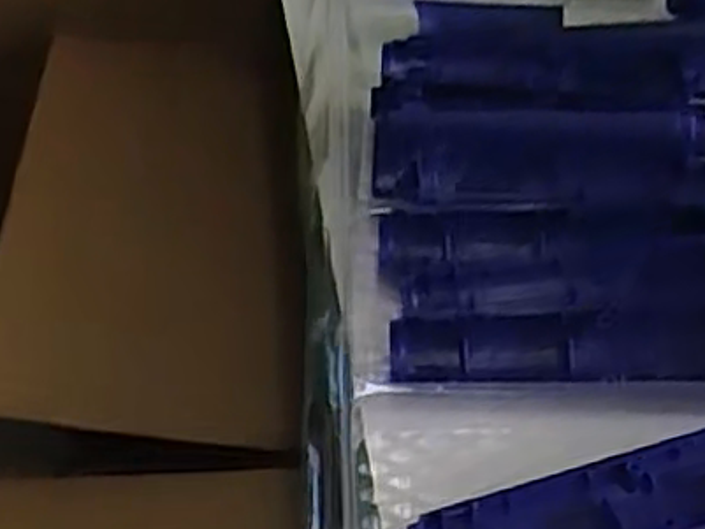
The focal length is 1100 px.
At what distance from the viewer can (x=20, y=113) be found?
0.946 metres

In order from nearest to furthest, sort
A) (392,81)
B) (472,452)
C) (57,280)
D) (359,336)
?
(472,452) → (359,336) → (392,81) → (57,280)

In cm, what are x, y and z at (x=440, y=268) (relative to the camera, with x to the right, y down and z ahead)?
(3.9, 0.1, 48.4)

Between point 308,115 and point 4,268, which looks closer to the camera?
point 308,115

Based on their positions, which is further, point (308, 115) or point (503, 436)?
point (308, 115)

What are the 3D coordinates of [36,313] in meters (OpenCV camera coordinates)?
(-0.291, 0.045, 1.012)

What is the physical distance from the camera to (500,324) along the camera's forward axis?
0.449 metres

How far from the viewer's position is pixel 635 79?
0.562 meters

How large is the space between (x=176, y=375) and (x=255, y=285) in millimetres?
141

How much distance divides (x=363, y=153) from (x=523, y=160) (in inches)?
3.05

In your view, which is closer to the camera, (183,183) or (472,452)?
(472,452)

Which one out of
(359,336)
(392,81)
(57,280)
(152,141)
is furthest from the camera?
(57,280)

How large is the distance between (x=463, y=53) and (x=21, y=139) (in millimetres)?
508

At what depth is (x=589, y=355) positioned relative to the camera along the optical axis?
443mm

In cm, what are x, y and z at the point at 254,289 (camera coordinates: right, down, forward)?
(-8.5, 2.1, 95.6)

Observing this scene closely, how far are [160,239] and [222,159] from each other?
116 mm

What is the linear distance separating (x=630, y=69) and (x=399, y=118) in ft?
0.426

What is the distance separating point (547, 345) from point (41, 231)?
2.115 feet

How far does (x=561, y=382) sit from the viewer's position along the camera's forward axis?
0.438m

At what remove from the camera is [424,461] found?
0.420m

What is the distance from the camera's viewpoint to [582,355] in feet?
1.455

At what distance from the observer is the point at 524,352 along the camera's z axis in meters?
0.446

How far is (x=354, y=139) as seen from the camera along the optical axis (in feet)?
1.777
